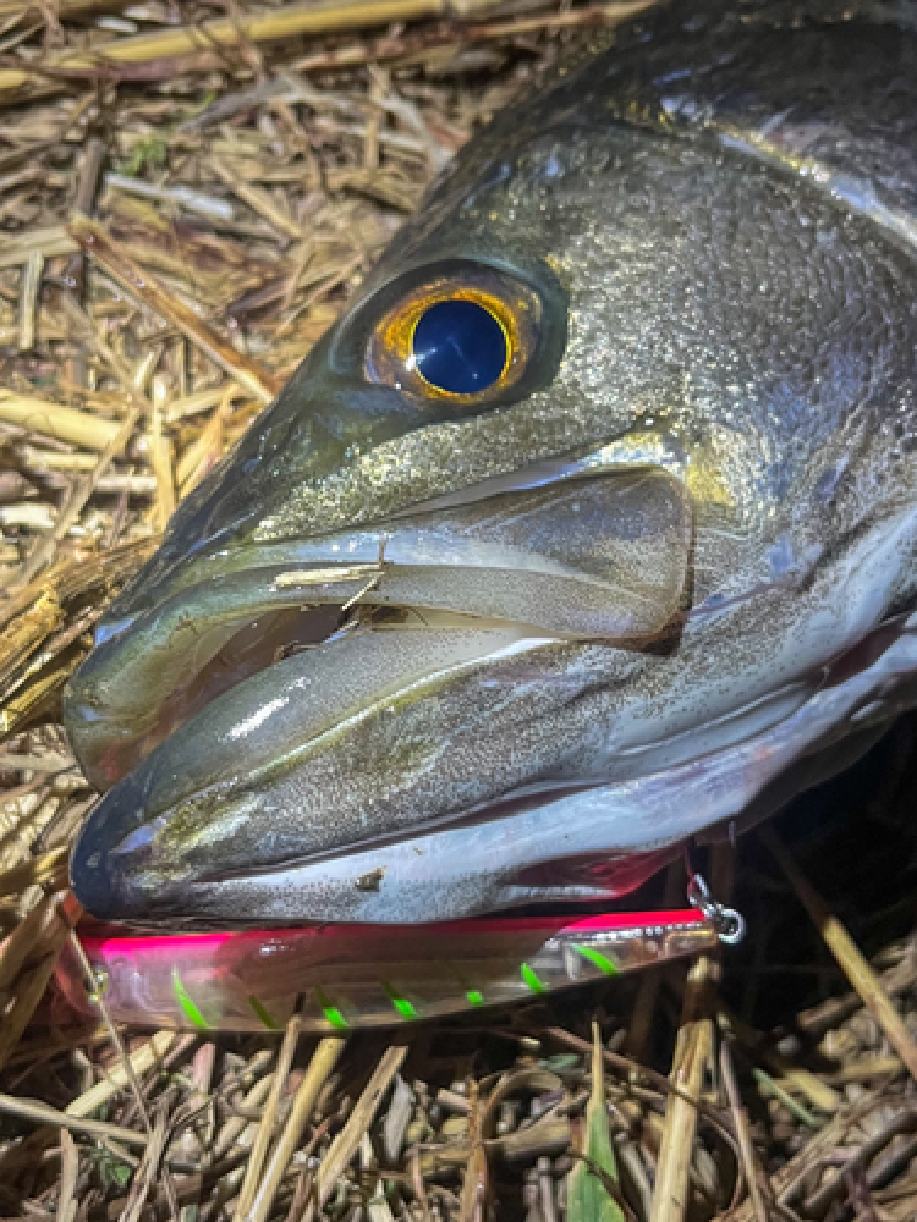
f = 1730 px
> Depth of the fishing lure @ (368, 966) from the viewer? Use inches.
11.2 inches.
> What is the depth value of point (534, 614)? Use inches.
8.6 inches.
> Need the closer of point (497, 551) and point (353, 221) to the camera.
Point (497, 551).
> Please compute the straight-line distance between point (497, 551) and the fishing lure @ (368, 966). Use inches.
3.7 inches.
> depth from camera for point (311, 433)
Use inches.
9.1 inches.
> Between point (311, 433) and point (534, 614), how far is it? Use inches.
1.6 inches.
